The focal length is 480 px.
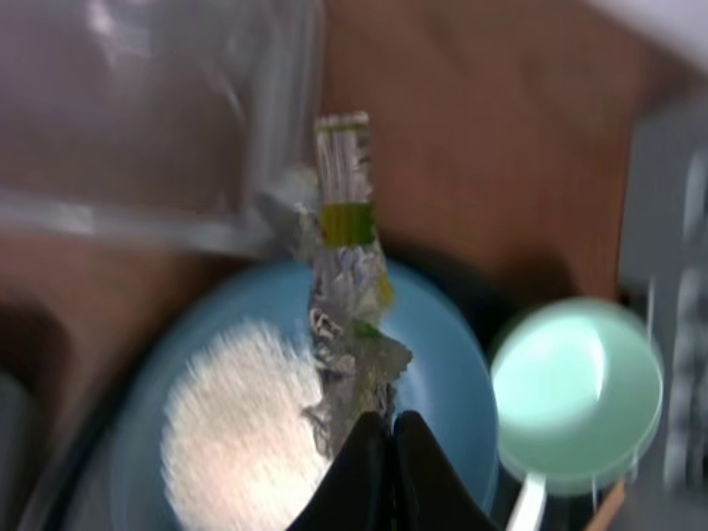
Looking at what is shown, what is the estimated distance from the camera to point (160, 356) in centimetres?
25.0

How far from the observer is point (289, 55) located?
12.09 inches

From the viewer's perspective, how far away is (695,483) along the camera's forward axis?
302mm

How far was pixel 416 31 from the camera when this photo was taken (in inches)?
13.47

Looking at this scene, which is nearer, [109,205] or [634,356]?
[109,205]

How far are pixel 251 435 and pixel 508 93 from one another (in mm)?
307

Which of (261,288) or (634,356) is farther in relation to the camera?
(634,356)

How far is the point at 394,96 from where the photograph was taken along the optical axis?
1.089 ft

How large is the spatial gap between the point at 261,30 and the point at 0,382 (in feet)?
0.781

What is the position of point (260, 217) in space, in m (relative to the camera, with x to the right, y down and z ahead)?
(-0.055, -0.029, 0.291)

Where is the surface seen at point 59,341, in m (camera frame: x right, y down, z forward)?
(-0.147, 0.038, 0.250)

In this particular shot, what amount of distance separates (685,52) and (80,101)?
53.1 centimetres

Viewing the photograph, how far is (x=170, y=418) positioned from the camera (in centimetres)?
25.1

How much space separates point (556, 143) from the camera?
1.256 ft

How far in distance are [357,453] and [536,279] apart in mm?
323

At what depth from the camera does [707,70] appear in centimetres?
46.5

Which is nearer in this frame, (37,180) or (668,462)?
(37,180)
